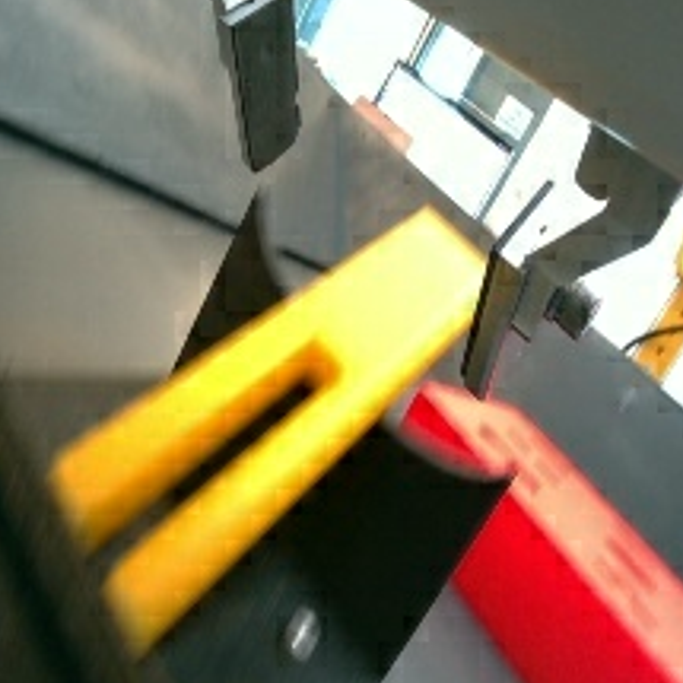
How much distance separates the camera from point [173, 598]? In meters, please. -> 0.111m
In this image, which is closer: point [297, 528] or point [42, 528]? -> point [42, 528]
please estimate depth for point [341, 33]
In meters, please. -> 3.788m
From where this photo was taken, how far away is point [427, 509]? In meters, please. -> 0.153m
